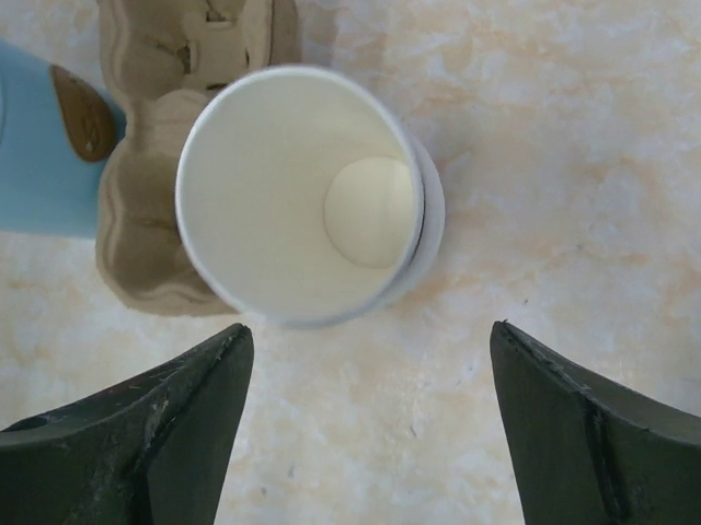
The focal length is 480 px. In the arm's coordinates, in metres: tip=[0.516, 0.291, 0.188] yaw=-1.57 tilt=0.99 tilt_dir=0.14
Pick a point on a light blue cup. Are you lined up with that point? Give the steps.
Light blue cup: at (13, 168)
Going straight down, the gripper lands at: (429, 322)
Gap right in the picture ≈ -0.190 m
Gap up in the picture ≈ 0.077 m
Picture right, in the arm's axes = (cos(yaw), sin(yaw)) = (cos(-1.57), sin(-1.57)) = (0.001, -1.000)
Picture up, in the arm's axes = (-sin(yaw), cos(yaw)) = (1.000, 0.001)
Move = gap right * picture right + gap up * picture up = -0.190 * (0.001, -1.000) + 0.077 * (1.000, 0.001) = (0.077, 0.190) m
New position = tip + move = (0.516, 0.291) + (0.077, 0.190) = (0.593, 0.481) m
Length of the move = sqrt(0.077^2 + 0.190^2) = 0.205 m
Lined up (within 0.02 m)? 0.205 >= 0.02, so no
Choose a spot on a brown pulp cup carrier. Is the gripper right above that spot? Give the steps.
Brown pulp cup carrier: at (181, 46)
Going straight down, the gripper lands at: (429, 322)
Gap right in the picture ≈ -0.151 m
Gap up in the picture ≈ 0.176 m
Picture right, in the arm's axes = (cos(yaw), sin(yaw)) = (cos(-1.57), sin(-1.57)) = (0.001, -1.000)
Picture up, in the arm's axes = (-sin(yaw), cos(yaw)) = (1.000, 0.001)
Move = gap right * picture right + gap up * picture up = -0.151 * (0.001, -1.000) + 0.176 * (1.000, 0.001) = (0.176, 0.151) m
New position = tip + move = (0.516, 0.291) + (0.176, 0.151) = (0.692, 0.442) m
Length of the move = sqrt(0.176^2 + 0.151^2) = 0.232 m
Lined up (within 0.02 m)? 0.232 >= 0.02, so no
